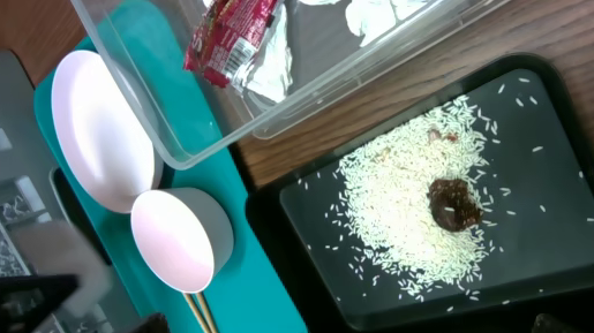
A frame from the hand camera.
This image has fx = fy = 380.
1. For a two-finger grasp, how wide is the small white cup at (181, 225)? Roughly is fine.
Approximately 117 millimetres.
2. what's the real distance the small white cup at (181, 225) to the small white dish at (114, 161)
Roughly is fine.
Best guess: 139 millimetres.
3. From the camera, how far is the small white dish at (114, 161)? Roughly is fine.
Its depth is about 460 millimetres.
